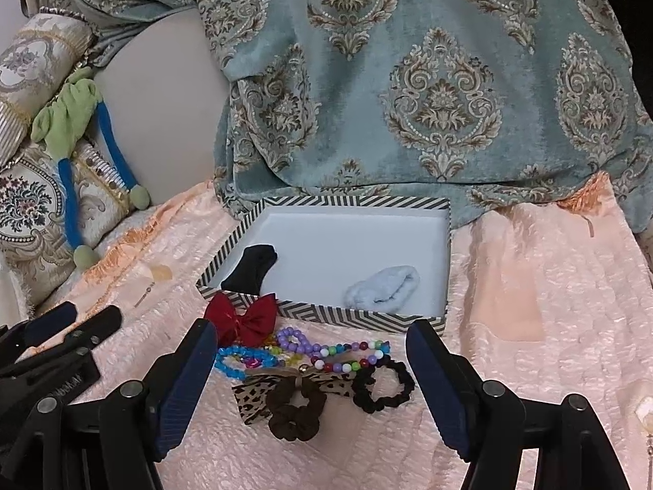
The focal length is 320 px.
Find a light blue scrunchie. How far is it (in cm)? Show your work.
Position in the image: (391, 286)
Edge pixels: (347, 289), (415, 289)
Size in the image = 415 - 347 = 68 px
Real size ~ 7.9 cm
Depth = focal length * real size / size in the image = 320 * 7.9 / 68 = 37.2 cm
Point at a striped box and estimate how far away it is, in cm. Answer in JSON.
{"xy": [362, 319], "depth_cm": 33.8}
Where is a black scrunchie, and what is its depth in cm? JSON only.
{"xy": [362, 398], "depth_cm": 26.9}
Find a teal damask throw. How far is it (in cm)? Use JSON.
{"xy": [407, 36], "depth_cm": 45.4}
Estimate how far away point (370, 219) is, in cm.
51.3
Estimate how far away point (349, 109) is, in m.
0.537
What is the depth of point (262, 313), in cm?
35.6
